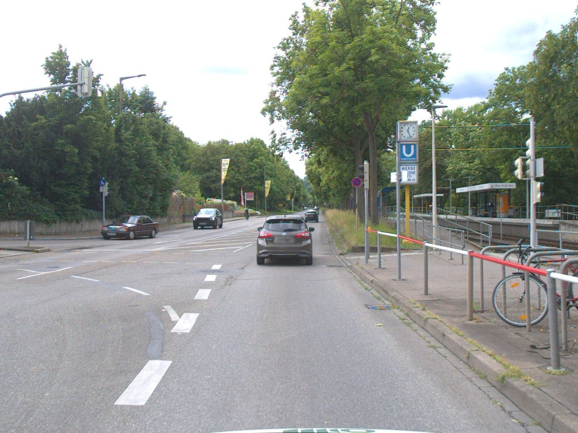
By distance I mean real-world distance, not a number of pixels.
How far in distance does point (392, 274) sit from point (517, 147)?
40.0 metres

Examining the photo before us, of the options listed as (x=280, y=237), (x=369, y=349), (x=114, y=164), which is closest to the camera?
(x=369, y=349)

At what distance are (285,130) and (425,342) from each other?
98.1 feet

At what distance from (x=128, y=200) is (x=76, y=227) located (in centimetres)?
827

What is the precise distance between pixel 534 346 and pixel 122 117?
39.2 m

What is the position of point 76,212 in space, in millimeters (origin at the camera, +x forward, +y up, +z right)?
(35910, 216, -12997)

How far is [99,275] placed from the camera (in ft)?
49.5

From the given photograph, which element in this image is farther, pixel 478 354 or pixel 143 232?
pixel 143 232

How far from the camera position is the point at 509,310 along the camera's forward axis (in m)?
7.75

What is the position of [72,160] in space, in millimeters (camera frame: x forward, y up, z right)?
(34130, 3125, -12582)

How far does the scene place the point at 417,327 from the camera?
823 centimetres

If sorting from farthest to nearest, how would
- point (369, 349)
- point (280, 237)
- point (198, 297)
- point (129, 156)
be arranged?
1. point (129, 156)
2. point (280, 237)
3. point (198, 297)
4. point (369, 349)

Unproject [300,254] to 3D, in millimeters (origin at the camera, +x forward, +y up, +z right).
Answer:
(17326, -1086, 351)

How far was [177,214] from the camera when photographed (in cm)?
6224

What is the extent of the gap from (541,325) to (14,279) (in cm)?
1217

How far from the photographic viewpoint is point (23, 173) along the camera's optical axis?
32414mm

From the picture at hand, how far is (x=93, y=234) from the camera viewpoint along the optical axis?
38402mm

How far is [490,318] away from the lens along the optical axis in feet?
26.4

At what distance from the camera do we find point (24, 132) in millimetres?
32636

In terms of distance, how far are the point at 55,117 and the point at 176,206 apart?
2658 cm

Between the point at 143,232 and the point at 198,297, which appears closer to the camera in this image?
the point at 198,297

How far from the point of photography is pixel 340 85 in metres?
24.3

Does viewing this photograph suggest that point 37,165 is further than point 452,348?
Yes
